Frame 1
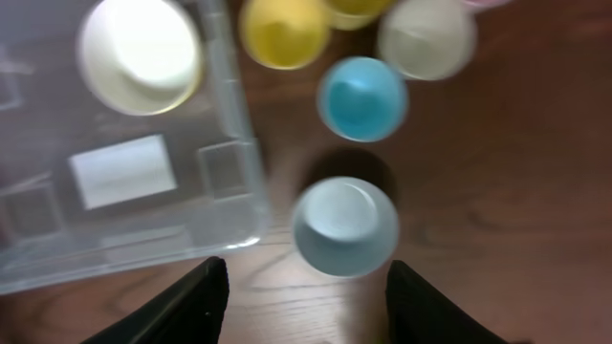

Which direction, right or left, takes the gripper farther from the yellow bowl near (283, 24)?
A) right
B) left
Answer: A)
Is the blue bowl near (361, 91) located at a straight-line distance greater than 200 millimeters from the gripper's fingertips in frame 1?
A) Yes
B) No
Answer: A)
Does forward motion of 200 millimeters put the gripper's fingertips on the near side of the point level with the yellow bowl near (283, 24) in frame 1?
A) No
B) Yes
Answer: B)
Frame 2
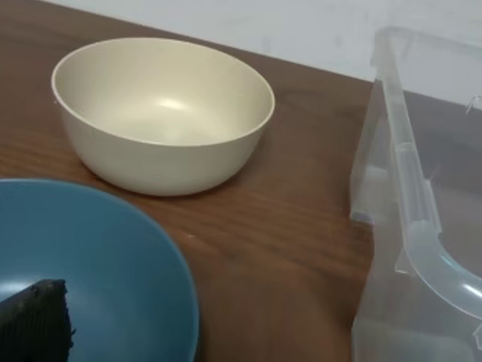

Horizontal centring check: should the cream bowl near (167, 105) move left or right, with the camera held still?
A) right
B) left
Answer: A)
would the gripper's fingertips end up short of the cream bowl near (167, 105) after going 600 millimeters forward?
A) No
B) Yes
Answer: A)
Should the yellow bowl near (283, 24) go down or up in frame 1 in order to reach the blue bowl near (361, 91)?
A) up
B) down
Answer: B)
